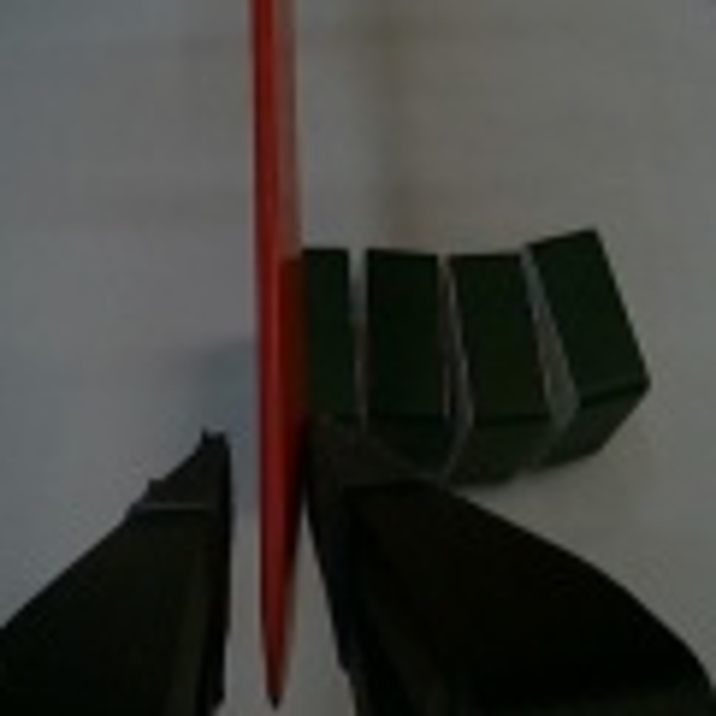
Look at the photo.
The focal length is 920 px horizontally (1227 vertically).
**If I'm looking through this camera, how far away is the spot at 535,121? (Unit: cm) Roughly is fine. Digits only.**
35

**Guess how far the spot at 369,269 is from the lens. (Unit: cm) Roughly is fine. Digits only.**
27

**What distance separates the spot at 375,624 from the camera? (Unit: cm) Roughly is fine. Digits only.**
11

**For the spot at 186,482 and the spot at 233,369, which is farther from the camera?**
spot at 233,369

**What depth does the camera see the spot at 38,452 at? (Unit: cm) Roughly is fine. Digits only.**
28

